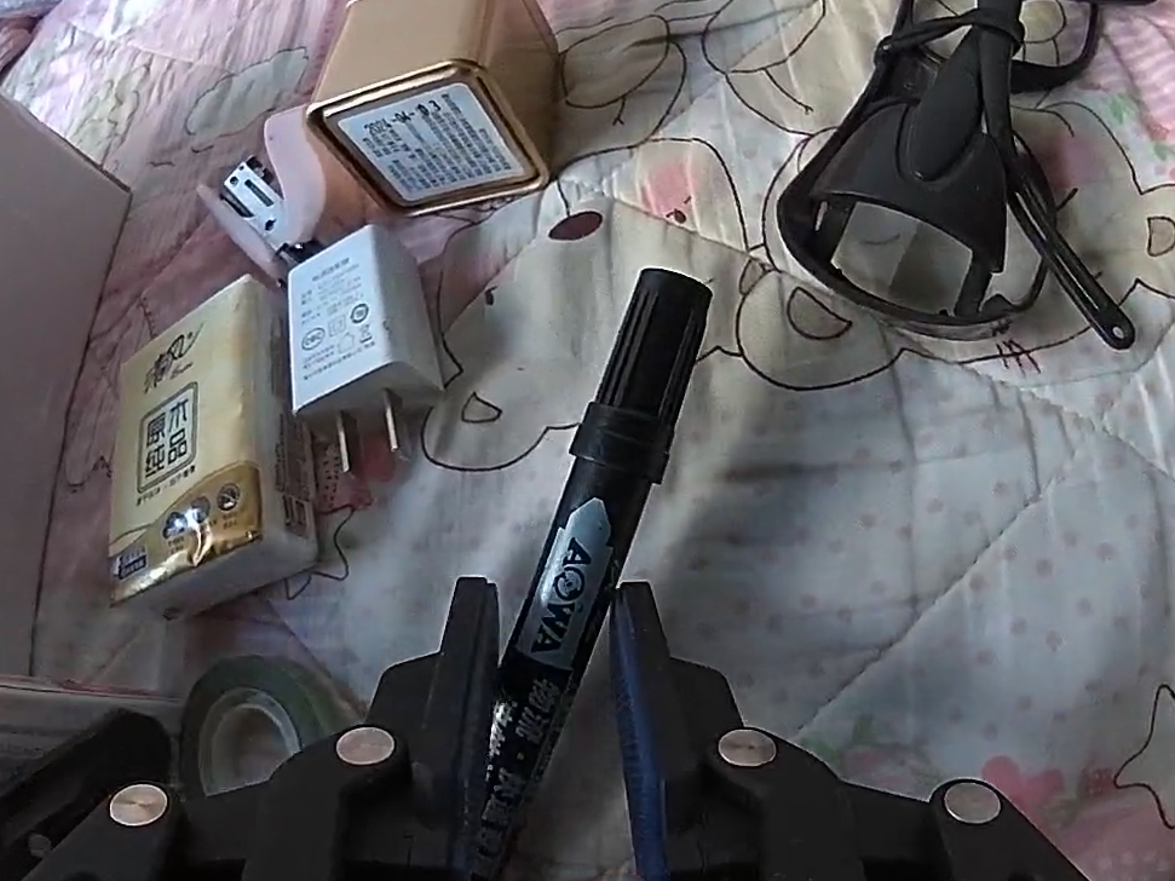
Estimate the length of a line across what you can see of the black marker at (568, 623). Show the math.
True size ~ 1.4 cm
Edges: (520, 604), (598, 635)
Size in pixels = sqrt((598 - 520)**2 + (635 - 604)**2) = 84 px
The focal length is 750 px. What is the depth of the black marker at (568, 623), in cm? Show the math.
Distance = focal length * true size / size in pixels = 750 * 1.4 / 84 = 12.5 cm
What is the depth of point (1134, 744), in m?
0.086
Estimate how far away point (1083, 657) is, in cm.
9.6
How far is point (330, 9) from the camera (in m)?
0.260
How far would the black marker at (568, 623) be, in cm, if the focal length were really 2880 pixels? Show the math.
Distance = focal length * true size / size in pixels = 2880 * 1.4 / 84 = 48.0 cm
